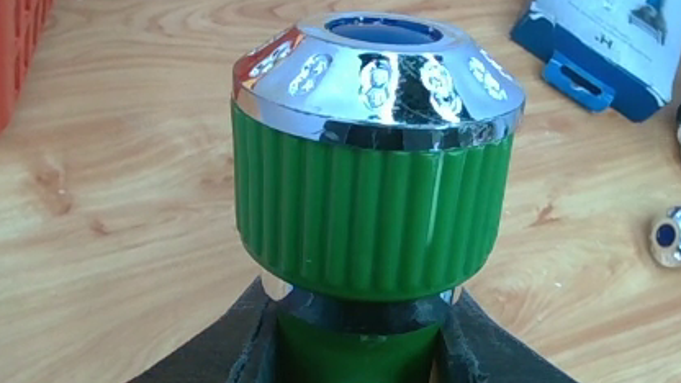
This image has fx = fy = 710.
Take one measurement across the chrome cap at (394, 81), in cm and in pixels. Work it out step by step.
Actual size ≈ 3.5 cm
Edges: (233, 81), (514, 81)
Size in pixels = 514 - 233 = 281 px
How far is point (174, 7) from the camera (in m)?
0.414
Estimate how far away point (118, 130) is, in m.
0.370
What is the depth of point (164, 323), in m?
0.336
